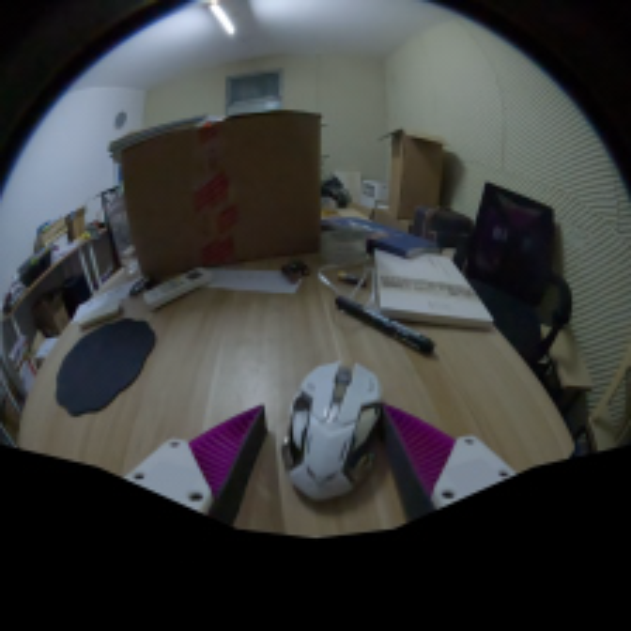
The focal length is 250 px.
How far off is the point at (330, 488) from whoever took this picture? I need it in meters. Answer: 0.121 m
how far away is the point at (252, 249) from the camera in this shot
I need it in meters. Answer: 0.486 m
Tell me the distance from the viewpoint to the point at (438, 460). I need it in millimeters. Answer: 81 mm
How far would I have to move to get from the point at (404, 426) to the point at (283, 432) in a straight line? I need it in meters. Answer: 0.107 m
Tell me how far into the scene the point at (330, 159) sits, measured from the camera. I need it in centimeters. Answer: 312.5 cm
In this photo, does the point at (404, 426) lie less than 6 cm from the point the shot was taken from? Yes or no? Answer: no
